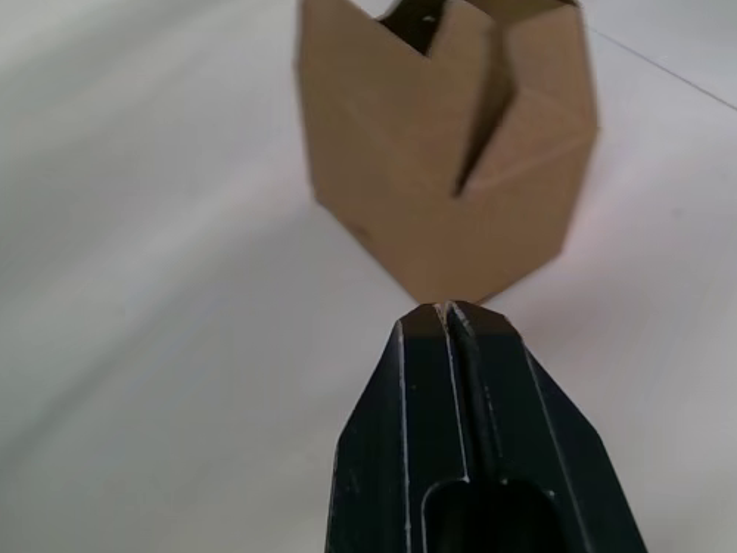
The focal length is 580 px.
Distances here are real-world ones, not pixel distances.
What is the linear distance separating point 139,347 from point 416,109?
5.59 inches

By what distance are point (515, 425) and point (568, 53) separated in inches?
5.54

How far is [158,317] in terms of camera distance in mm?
238

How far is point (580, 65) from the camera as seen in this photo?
6.81 inches

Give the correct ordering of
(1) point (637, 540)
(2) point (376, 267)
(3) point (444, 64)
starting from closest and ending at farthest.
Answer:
(1) point (637, 540), (3) point (444, 64), (2) point (376, 267)

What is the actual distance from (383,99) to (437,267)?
5.9 centimetres

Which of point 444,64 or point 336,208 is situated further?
point 336,208

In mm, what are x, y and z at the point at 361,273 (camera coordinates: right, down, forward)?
(-2, -1, 238)

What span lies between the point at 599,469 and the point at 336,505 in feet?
0.092

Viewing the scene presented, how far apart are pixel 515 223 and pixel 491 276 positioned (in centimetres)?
2.5

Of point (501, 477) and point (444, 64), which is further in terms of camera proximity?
point (444, 64)

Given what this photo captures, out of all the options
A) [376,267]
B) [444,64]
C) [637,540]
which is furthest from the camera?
[376,267]

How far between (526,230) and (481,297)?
0.104 ft

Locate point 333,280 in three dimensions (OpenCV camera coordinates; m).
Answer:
(-0.014, 0.002, 0.238)

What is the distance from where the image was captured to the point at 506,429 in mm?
62

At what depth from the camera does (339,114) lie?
21.0 cm

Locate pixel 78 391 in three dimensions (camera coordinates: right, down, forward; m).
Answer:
(-0.108, 0.043, 0.222)

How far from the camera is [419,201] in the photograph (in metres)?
0.190

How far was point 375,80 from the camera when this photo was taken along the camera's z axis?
0.184 m

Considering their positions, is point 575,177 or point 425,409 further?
point 575,177

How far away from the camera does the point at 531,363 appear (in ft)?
0.235

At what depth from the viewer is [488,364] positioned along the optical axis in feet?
0.233

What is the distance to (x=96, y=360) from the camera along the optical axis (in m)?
0.230
